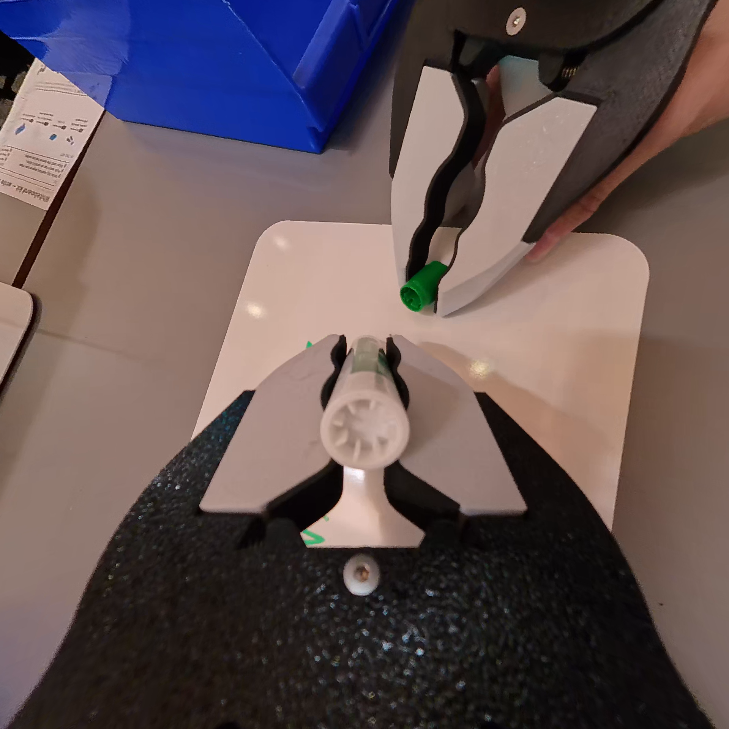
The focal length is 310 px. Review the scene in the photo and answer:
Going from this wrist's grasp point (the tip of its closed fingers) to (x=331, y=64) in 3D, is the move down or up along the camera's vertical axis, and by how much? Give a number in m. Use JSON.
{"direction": "up", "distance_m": 0.166}

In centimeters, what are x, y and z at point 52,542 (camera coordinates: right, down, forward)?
(-22.9, 13.1, 22.5)

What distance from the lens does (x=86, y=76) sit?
25.5 centimetres

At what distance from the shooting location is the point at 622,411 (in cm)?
13.7

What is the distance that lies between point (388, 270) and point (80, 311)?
0.282 m

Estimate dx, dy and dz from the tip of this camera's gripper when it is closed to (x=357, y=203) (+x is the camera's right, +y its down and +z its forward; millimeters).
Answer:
(-5, -98, 62)

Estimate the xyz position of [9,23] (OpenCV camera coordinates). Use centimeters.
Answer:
(-25.9, -24.9, 22.4)

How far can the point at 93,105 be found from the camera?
0.343 metres

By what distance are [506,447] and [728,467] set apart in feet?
0.399

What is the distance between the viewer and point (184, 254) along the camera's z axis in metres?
0.247

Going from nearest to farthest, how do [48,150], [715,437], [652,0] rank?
[652,0], [715,437], [48,150]

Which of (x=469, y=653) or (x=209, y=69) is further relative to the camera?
(x=209, y=69)

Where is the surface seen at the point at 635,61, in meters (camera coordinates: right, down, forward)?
(0.074, -0.083, 0.084)

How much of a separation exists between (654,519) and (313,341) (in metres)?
0.183

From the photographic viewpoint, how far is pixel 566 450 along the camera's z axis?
0.458ft

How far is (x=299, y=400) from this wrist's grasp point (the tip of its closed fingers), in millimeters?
60

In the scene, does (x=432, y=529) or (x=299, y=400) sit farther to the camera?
(x=299, y=400)

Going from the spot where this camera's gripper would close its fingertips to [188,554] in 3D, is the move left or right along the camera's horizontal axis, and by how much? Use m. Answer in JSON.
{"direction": "left", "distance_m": 0.031}

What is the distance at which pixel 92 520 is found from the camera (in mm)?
218

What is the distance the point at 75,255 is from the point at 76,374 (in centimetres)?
12.5

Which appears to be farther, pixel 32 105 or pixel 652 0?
pixel 32 105

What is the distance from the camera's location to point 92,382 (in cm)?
24.9

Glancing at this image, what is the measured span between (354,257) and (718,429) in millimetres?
193

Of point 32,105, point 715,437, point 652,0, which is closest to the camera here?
point 652,0

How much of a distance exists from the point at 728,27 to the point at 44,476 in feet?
1.425

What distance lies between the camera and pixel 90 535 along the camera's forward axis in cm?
21.5

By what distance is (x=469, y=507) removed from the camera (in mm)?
63
